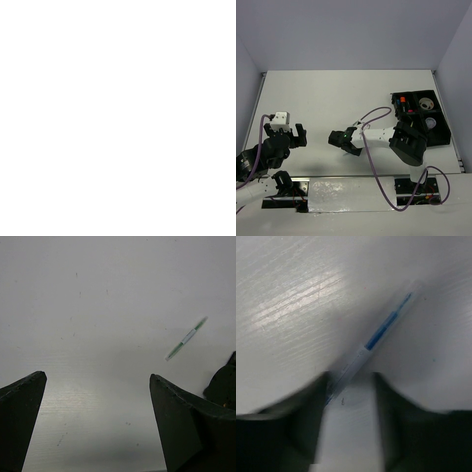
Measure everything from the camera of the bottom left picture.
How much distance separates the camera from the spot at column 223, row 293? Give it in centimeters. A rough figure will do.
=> Roughly 50 cm.
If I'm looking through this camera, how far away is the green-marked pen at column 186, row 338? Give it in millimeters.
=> Roughly 442 mm.
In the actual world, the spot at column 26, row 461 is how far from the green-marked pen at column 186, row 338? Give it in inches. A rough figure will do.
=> Roughly 16 in.
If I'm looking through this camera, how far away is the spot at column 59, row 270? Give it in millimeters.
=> Roughly 457 mm.
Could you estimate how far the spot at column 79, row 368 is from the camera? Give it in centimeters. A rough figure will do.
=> Roughly 39 cm.
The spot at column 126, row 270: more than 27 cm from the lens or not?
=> Yep.
